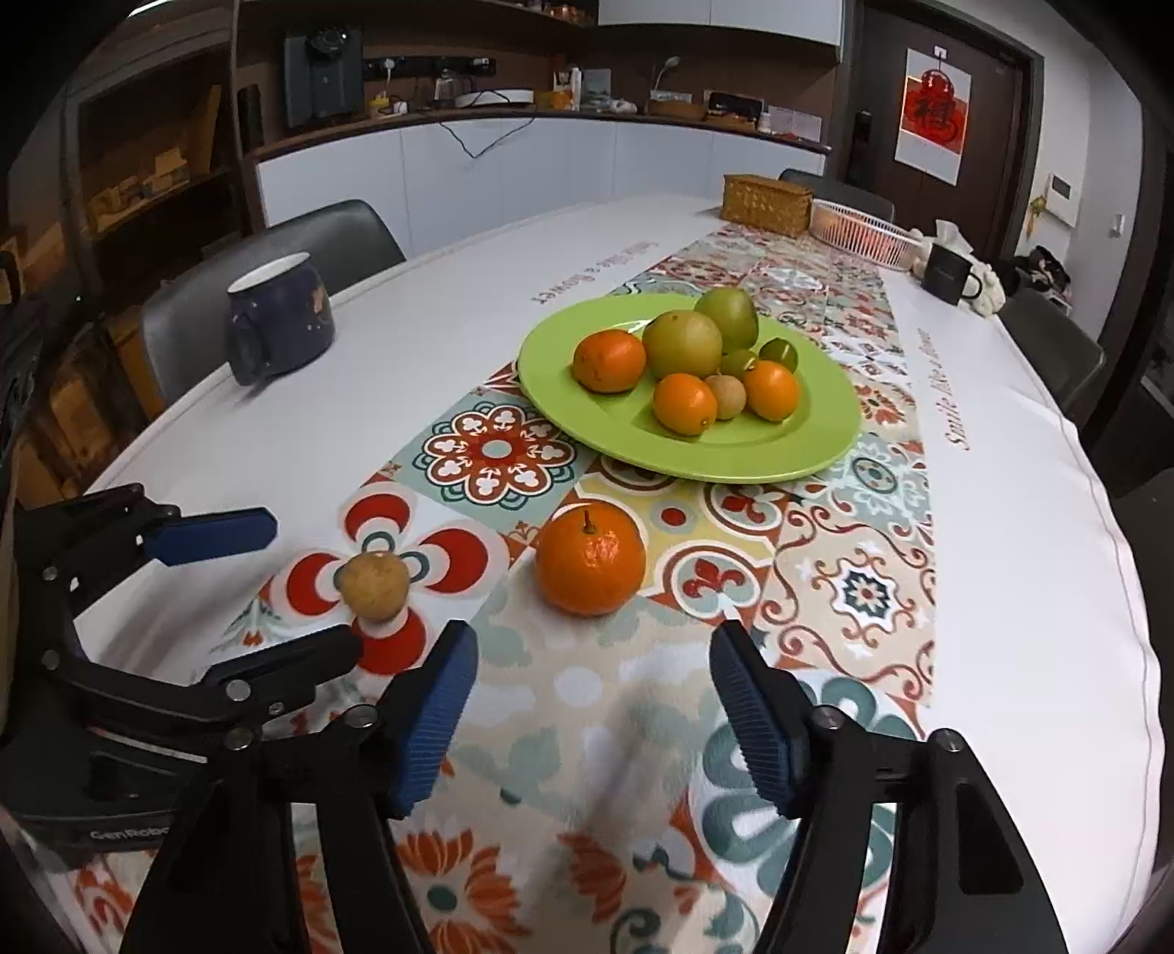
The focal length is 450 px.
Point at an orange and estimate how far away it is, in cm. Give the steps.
Location: (588, 561)
Edge pixels: (572, 507), (606, 614)
Apparent size = √((606 − 572)² + (614 − 507)²) = 112 px
Real size ≈ 4.0 cm
Depth = focal length × real size / apparent size = 450 × 4.0 / 112 = 16.1 cm
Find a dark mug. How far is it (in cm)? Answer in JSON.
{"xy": [283, 323], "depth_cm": 27.0}
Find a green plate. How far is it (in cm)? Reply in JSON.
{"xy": [748, 448], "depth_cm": 22.2}
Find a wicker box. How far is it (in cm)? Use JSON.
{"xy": [756, 200], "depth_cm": 66.1}
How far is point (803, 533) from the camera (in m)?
0.20
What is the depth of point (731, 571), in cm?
18.7
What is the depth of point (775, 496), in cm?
21.9
